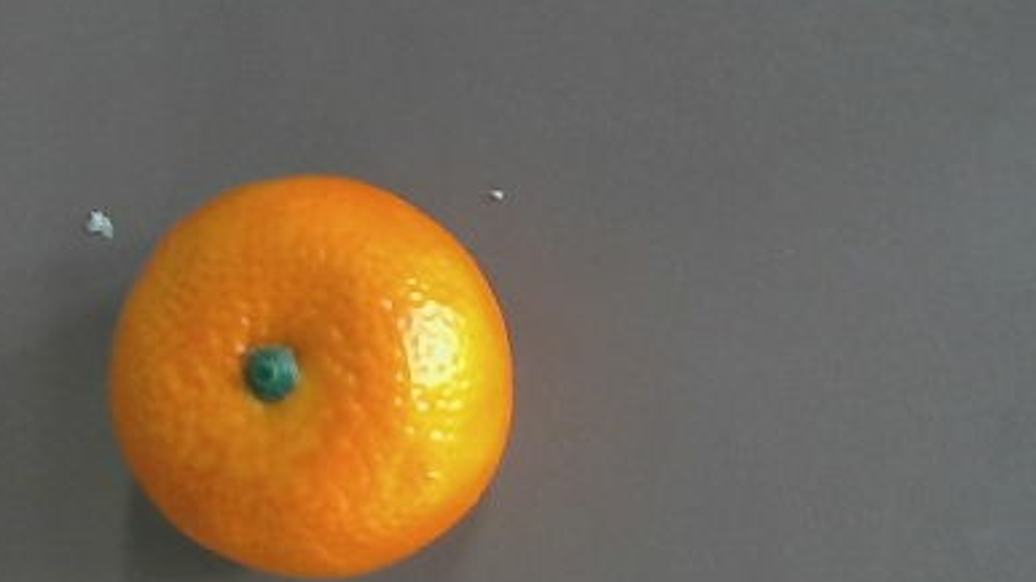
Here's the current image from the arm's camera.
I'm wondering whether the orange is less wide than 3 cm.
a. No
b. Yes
a
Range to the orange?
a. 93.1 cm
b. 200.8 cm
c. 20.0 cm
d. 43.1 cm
c
